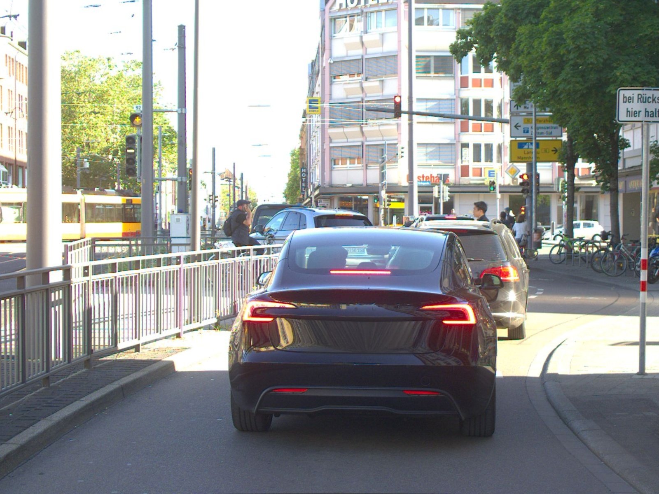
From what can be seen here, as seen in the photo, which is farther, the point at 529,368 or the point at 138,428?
the point at 529,368

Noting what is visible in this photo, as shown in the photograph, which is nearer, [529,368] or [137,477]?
[137,477]

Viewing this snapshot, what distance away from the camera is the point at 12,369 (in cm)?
1008

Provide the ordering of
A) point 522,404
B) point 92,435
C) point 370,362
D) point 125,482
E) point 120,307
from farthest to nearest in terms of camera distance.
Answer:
point 120,307 > point 522,404 > point 92,435 > point 370,362 > point 125,482

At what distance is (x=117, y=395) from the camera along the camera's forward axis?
11.1 m

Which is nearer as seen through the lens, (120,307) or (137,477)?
(137,477)

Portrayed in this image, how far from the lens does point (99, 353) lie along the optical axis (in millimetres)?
12697

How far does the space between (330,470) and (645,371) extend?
6009mm

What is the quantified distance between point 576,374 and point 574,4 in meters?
21.8

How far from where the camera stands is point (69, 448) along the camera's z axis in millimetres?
9211

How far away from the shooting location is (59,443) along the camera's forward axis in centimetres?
925

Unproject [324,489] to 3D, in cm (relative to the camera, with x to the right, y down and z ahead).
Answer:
(-3, 136, 797)

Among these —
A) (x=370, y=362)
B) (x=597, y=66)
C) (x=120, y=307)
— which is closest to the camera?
(x=370, y=362)

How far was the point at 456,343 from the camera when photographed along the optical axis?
9041mm

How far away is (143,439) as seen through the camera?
965 centimetres

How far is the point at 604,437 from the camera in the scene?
31.7ft

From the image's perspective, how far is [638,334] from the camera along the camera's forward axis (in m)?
18.1

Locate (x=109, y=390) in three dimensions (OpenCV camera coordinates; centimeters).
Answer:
(-177, 115, 1136)

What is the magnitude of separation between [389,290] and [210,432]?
75.1 inches

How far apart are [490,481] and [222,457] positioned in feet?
5.87

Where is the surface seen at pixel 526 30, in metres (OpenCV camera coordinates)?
(5.77, -6.28, 41.22)

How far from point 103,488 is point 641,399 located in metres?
5.28

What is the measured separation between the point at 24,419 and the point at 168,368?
11.0 feet
